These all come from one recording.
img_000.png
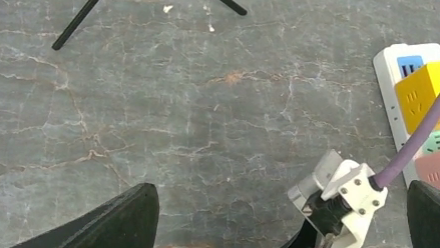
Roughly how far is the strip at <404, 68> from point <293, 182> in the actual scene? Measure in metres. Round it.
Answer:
0.18
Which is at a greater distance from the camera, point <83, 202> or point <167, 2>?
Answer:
point <167, 2>
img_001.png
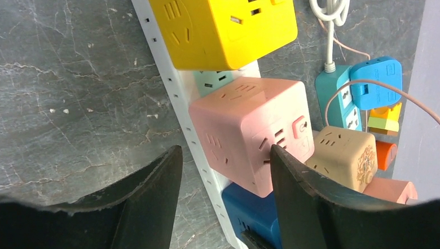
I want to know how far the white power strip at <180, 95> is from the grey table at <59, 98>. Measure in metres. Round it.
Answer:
0.08
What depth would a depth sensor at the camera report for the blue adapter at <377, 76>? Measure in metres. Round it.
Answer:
0.30
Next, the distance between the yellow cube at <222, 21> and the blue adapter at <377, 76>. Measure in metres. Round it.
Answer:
0.27
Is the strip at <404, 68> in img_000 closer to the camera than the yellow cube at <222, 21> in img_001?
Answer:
Nope.
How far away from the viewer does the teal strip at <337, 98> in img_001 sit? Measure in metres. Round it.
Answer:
0.31
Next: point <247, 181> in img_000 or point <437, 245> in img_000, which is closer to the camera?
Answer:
point <437, 245> in img_000
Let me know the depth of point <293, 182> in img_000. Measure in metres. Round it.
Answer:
0.43
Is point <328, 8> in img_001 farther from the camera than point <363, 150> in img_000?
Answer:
Nope.
